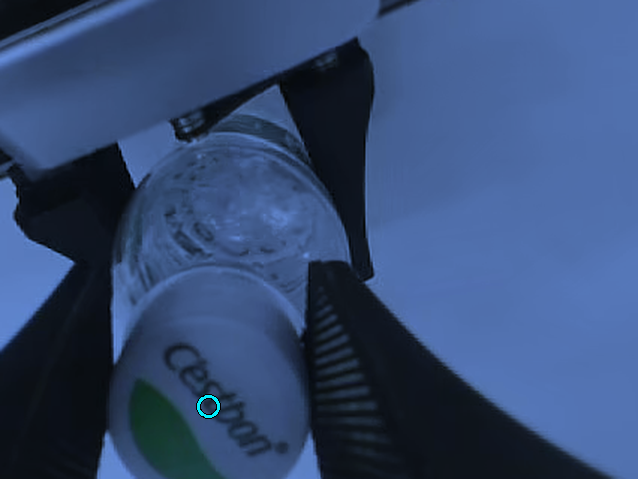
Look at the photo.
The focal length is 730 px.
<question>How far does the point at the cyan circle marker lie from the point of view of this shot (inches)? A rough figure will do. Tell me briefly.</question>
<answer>About 4 in.</answer>
